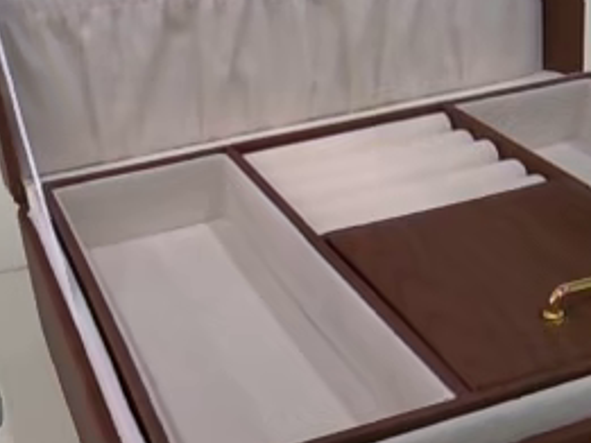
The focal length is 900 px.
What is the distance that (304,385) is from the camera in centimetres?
24.5

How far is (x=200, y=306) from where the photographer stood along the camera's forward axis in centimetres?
28.0

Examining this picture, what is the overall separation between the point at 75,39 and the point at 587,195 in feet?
0.569

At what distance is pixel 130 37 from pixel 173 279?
0.087 meters

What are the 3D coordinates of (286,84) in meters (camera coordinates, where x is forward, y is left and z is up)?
(0.342, 0.004, 0.050)

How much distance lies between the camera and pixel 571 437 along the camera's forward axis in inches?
7.25

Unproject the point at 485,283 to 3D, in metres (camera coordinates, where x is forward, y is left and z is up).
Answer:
(0.220, -0.046, -0.015)

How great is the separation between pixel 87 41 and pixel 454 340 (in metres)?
0.178

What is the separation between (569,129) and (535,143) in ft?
0.045

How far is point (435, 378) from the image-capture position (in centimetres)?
18.7

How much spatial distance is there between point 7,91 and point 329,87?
4.75 inches

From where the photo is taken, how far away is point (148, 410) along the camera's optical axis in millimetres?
180

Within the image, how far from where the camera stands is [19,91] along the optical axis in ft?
1.002

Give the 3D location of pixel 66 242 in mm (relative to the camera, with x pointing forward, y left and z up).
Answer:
(251, 65, -6)

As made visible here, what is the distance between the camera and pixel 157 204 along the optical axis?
305 mm

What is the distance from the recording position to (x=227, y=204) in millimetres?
313

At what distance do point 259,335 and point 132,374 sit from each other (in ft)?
0.256

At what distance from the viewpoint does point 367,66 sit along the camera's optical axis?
1.160 ft
